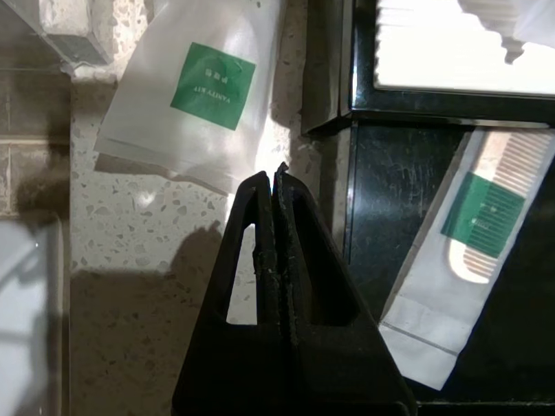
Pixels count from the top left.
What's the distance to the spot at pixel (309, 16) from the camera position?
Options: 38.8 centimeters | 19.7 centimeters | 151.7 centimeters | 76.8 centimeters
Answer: 19.7 centimeters
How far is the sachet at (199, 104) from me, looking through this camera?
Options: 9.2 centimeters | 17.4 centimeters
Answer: 17.4 centimeters
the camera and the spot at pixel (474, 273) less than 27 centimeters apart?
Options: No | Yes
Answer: Yes
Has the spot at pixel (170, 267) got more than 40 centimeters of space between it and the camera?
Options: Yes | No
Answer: No
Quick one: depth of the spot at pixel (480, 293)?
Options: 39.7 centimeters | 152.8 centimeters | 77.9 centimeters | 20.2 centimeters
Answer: 20.2 centimeters
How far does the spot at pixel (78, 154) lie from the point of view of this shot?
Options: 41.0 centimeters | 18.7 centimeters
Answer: 18.7 centimeters
